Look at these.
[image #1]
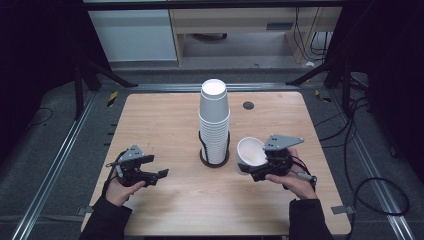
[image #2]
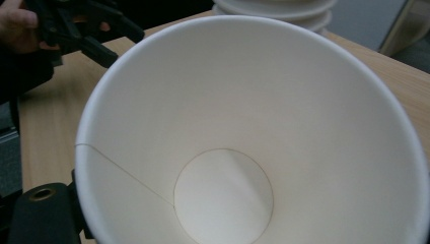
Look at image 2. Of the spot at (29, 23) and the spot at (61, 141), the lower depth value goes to the spot at (29, 23).
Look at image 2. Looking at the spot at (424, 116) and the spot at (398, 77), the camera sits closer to the spot at (424, 116).
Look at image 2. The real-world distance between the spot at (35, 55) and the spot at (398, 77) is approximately 22.4 in.
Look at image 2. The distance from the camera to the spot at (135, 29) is 12.9 in.
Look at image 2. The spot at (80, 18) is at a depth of 11.9 in.
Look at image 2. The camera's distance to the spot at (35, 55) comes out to 12.1 in.
